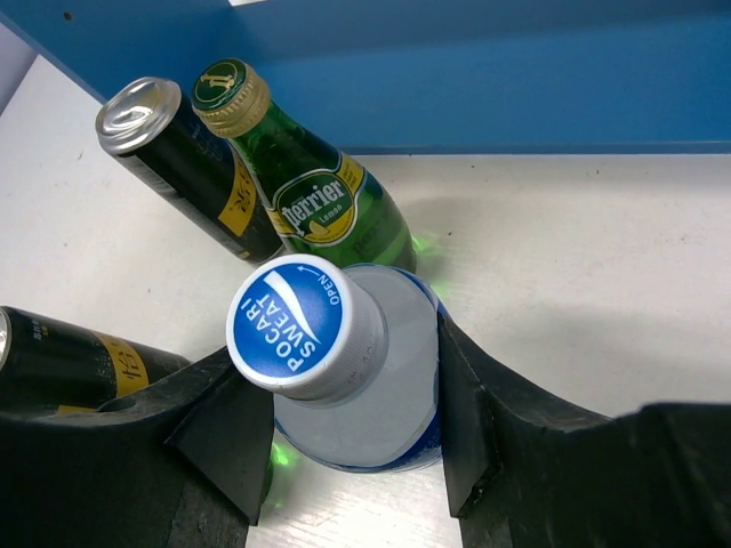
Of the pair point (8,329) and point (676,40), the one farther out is point (676,40).
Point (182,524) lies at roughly 7.6 cm from the camera.
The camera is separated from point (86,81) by 37.0 cm.
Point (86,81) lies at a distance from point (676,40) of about 45.4 cm.
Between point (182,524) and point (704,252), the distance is 29.6 cm.
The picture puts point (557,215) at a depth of 29.9 cm.
